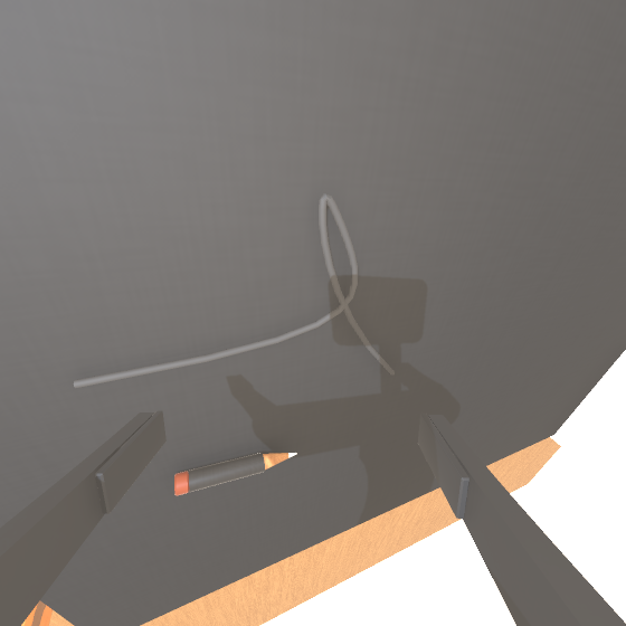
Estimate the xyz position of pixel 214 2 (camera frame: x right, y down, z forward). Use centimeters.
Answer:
(-3.5, -10.9, 10.1)

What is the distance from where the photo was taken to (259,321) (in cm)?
17.8

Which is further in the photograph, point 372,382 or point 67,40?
point 372,382

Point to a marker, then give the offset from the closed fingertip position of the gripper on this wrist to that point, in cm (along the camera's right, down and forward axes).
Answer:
[226,472], offset (-5.9, 8.0, 11.1)

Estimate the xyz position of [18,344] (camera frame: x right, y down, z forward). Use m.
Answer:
(-0.138, 0.015, 0.134)

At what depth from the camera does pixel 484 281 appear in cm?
24.2

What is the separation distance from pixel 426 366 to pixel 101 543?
31.6 centimetres

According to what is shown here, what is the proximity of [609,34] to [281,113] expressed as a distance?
0.203 m

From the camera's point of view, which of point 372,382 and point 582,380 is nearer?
point 372,382

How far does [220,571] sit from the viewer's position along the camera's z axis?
0.345 meters

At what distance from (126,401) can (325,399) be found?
0.144 m

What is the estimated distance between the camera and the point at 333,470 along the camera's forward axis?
318 mm

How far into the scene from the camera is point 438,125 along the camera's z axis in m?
0.156

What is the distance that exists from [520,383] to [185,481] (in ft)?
1.372

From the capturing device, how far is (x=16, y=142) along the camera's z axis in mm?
101

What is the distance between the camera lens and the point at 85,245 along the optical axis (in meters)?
0.124

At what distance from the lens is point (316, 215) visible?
15.6cm
